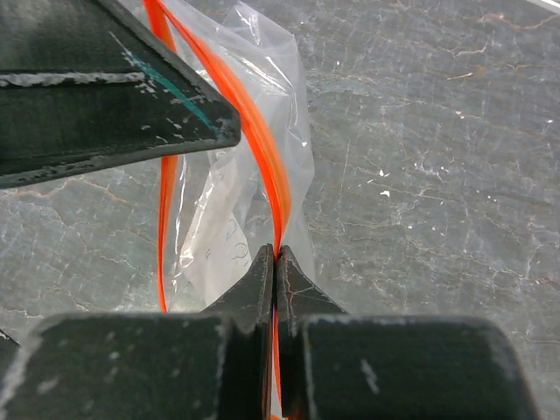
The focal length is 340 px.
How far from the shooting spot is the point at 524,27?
0.449m

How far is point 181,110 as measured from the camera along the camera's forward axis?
0.345 ft

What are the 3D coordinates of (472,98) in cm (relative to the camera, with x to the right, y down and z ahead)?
(23.9, -14.0, 42.2)

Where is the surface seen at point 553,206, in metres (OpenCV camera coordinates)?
(0.310, -0.005, 0.383)

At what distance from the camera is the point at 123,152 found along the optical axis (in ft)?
0.326

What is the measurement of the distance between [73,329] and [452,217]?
409 millimetres

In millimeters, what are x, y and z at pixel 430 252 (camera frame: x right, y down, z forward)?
(165, 45, 371)

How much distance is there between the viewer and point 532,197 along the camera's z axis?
38.6 centimetres

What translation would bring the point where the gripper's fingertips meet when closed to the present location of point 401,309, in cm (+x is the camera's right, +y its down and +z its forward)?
(12.9, 8.6, 20.6)

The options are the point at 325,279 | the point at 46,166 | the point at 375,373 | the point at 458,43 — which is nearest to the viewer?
the point at 375,373

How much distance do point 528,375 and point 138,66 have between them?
0.427 metres

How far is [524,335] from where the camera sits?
0.347 metres

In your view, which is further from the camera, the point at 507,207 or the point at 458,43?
the point at 458,43

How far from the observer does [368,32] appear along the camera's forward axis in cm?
45.1

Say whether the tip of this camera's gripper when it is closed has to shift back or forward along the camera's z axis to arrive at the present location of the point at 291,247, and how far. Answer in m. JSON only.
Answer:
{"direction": "forward", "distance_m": 0.225}

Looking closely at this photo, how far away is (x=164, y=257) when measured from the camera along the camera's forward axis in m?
0.380

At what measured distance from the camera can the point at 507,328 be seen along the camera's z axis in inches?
13.74

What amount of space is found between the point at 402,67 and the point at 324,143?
149mm

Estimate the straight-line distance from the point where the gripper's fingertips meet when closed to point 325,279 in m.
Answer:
0.229

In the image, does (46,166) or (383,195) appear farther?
(383,195)

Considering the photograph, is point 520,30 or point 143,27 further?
point 520,30

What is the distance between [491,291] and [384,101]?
250 millimetres

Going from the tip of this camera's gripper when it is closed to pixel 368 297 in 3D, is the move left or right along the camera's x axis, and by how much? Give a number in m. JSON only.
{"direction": "right", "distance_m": 0.096}

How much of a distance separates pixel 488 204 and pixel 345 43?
10.57 inches

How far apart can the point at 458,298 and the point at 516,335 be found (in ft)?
0.218

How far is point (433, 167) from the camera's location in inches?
15.66

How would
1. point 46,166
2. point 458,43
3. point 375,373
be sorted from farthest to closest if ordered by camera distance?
point 458,43, point 46,166, point 375,373
